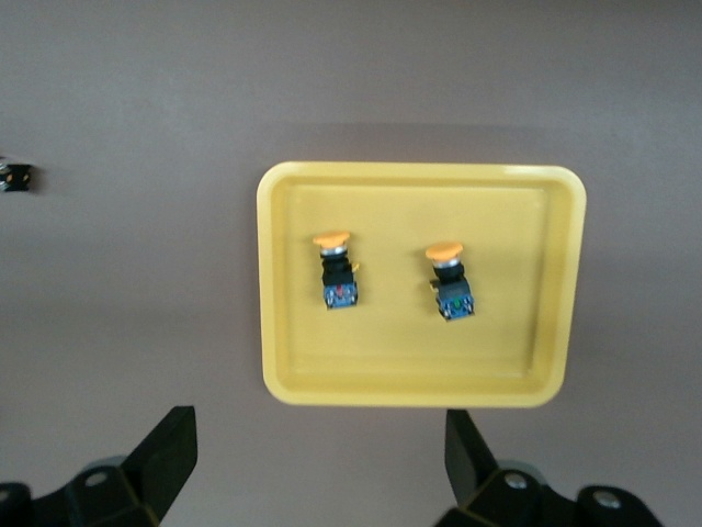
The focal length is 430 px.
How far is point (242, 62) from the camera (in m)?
0.428
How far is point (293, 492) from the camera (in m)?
0.530
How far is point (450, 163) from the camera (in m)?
0.446
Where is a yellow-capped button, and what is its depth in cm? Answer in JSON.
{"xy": [444, 251], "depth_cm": 43.4}
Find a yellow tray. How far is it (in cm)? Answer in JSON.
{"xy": [386, 350], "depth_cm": 49.1}
